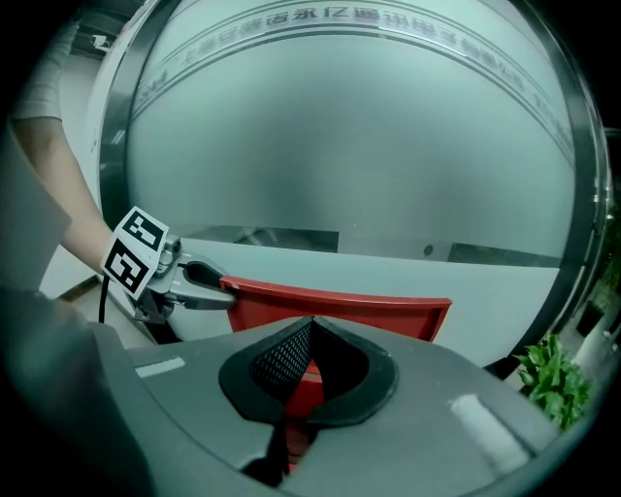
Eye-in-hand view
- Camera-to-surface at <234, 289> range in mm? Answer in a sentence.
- The distance between the camera and the surface at <234, 289> comes out to 197 millimetres.
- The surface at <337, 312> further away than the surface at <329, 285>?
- no
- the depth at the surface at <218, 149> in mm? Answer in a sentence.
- Measured from the camera, the surface at <218, 149> is 239 millimetres away.
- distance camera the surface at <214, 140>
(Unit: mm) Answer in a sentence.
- The estimated depth of the surface at <214, 140> from the camera is 233 millimetres.
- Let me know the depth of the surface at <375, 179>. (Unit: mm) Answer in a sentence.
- From the look of it, the surface at <375, 179> is 222 millimetres from the camera.
